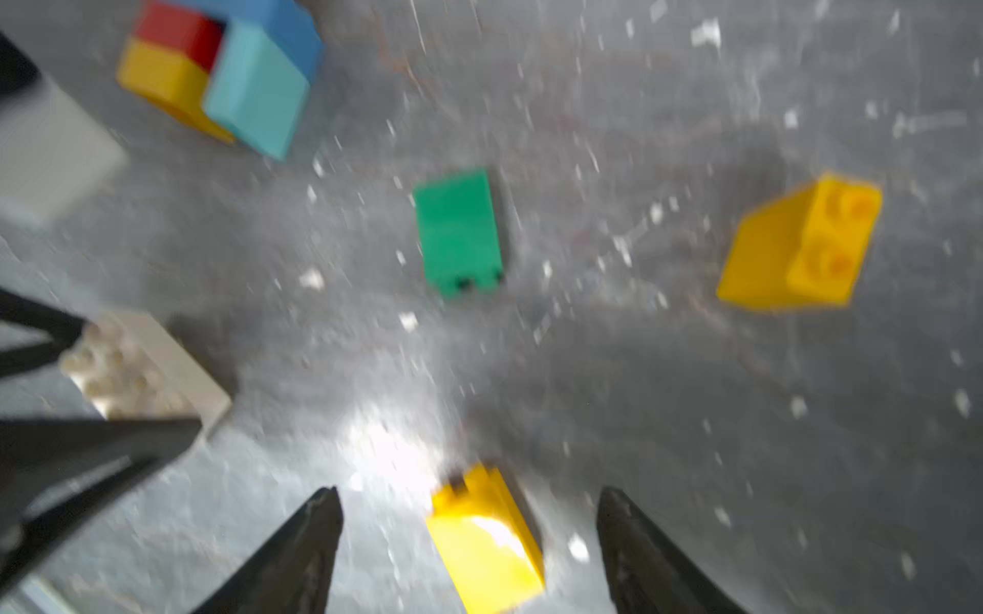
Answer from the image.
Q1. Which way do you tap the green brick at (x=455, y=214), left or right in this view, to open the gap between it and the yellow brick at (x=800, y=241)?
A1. left

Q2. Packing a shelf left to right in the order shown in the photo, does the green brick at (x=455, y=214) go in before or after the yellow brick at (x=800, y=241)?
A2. before

